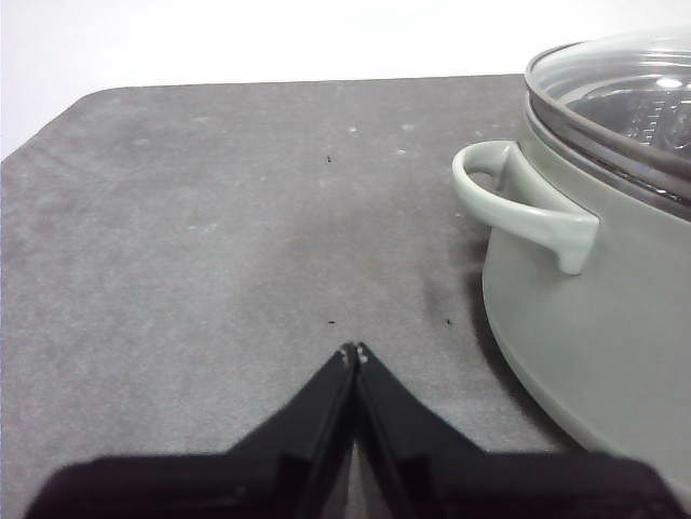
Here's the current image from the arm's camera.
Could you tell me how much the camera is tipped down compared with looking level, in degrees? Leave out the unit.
35
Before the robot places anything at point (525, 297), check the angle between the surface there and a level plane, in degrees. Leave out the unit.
90
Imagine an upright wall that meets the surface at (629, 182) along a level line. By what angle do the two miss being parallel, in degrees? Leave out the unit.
18
